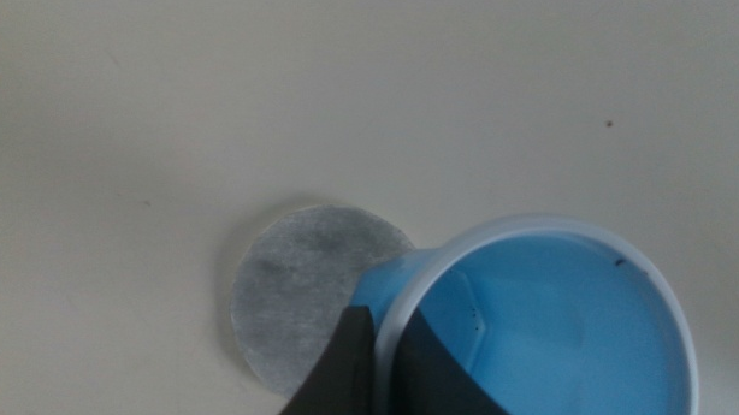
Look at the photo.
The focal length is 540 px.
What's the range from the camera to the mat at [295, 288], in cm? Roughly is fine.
I'd say 24 cm.
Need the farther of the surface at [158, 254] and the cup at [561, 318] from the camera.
Probably the surface at [158, 254].
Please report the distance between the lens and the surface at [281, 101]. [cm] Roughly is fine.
Close to 25 cm.
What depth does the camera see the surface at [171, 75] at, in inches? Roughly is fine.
It's 10 in away.
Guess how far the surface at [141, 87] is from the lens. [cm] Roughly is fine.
Its depth is about 24 cm.
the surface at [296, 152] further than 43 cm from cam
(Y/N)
N
